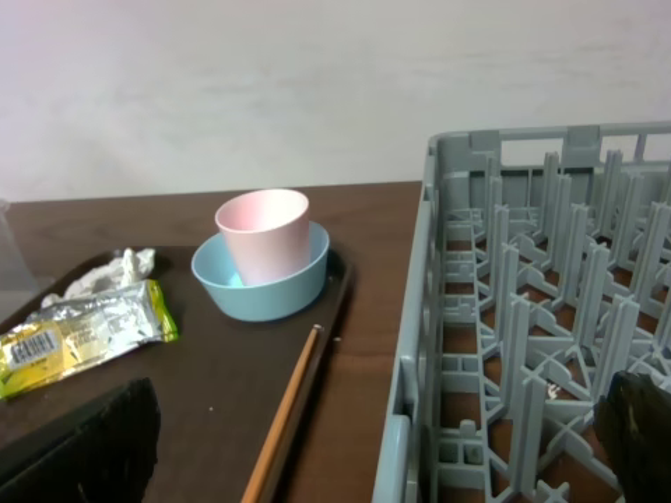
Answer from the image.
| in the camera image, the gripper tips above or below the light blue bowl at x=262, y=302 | below |
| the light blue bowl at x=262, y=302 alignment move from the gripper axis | 0.089 m left / 0.117 m down |
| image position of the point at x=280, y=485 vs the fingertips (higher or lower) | lower |
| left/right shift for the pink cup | 0.077 m left |
